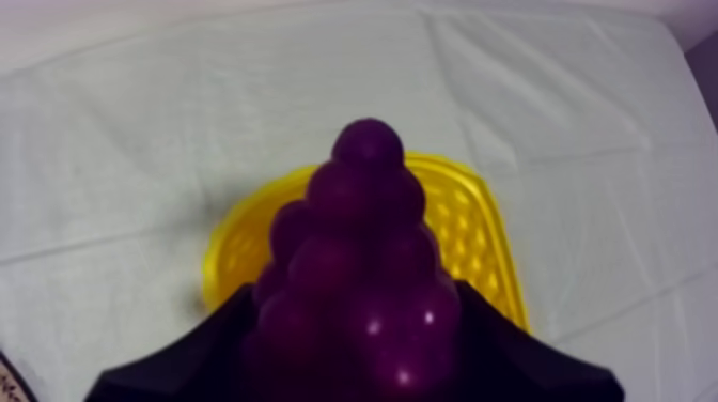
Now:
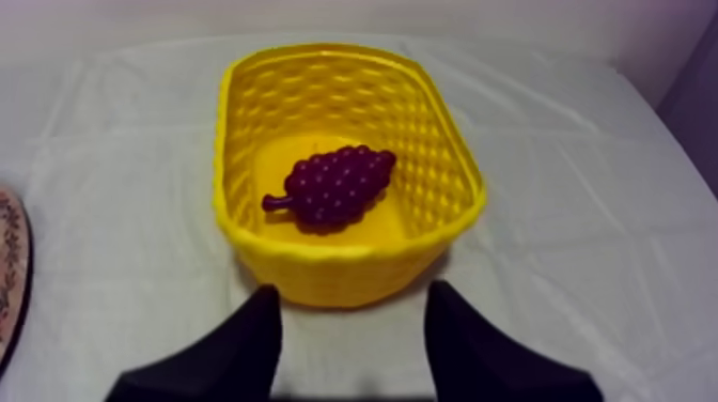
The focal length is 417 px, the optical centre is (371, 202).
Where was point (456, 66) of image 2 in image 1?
[503, 52]
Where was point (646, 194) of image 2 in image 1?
[687, 230]
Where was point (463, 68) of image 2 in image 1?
[511, 55]
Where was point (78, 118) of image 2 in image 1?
[19, 209]
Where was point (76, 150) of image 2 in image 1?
[34, 266]
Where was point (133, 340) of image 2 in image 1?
out of view
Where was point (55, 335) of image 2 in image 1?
out of view
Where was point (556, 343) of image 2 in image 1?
out of view
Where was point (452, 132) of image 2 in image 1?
[519, 301]
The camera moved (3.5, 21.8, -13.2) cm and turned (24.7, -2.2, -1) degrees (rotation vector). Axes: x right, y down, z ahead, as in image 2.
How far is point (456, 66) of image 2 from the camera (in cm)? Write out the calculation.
Same point in image 1: (503, 52)
Lens distortion: too large to triangulate
Depth by eye: about 55.7 cm
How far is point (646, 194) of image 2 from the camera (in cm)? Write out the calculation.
Same point in image 1: (687, 230)
Lens distortion: too large to triangulate
Depth by eye: about 47.2 cm
